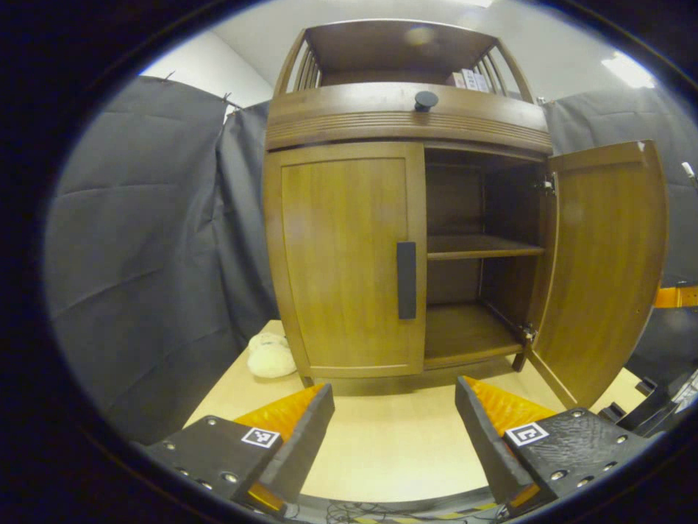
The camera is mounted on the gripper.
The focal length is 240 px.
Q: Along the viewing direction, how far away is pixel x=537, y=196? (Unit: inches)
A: Maybe 15.8 in.
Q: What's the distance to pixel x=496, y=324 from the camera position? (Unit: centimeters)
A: Looks like 58.6 cm.
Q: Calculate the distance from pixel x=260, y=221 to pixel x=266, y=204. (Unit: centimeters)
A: About 57.2 cm apart.
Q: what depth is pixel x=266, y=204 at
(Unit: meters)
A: Pixel x=266, y=204 sits about 0.400 m away.
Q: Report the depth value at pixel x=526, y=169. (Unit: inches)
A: 16.4 in from the camera.
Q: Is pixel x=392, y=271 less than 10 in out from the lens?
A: No.
